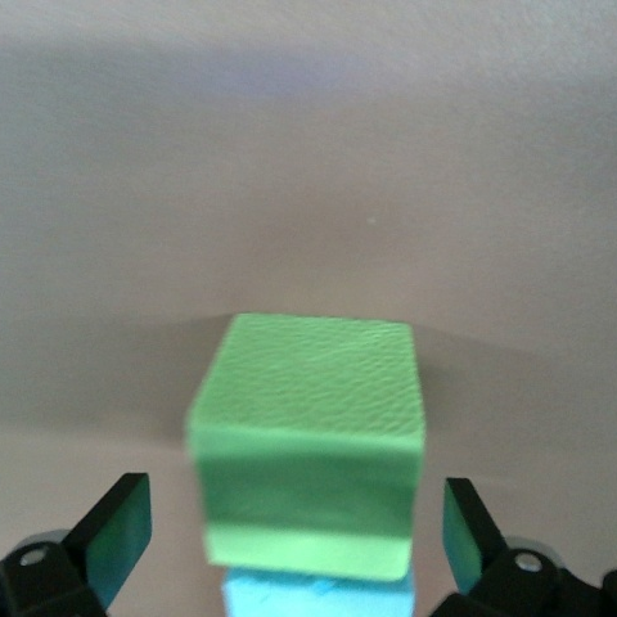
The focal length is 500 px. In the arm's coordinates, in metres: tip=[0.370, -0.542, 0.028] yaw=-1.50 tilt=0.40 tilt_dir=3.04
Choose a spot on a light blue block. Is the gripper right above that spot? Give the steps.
Light blue block: at (315, 598)
Going straight down, the gripper lands at: (297, 502)
Error right in the image ≈ 0.008 m
Error up in the image ≈ -0.018 m
Image right, in the arm's axes = (cos(yaw), sin(yaw)) = (cos(-1.50), sin(-1.50)) = (0.071, -0.997)
Image up, in the arm's axes = (-sin(yaw), cos(yaw)) = (0.997, 0.071)
Move = error right × image right + error up × image up = 0.008 × (0.071, -0.997) + (-0.018) × (0.997, 0.071) = (-0.017, -0.009) m
Goal = tip + move = (0.370, -0.542) + (-0.017, -0.009) = (0.353, -0.551) m
Distance to move = √((-0.017)² + (-0.009)²) = 0.019 m
Lined up (within 0.02 m)? 0.019 < 0.02, so yes
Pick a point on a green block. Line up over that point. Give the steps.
Green block: at (306, 418)
Going straight down, the gripper lands at: (297, 502)
Error right in the image ≈ 0.008 m
Error up in the image ≈ 0.051 m
Image right, in the arm's axes = (cos(yaw), sin(yaw)) = (cos(-1.50), sin(-1.50)) = (0.071, -0.997)
Image up, in the arm's axes = (-sin(yaw), cos(yaw)) = (0.997, 0.071)
Move = error right × image right + error up × image up = 0.008 × (0.071, -0.997) + 0.051 × (0.997, 0.071) = (0.051, -0.004) m
Goal = tip + move = (0.370, -0.542) + (0.051, -0.004) = (0.421, -0.546) m
Distance to move = √(0.051² + (-0.004)²) = 0.051 m
Lined up before moving (within 0.02 m)? 0.051 ≥ 0.02, so no
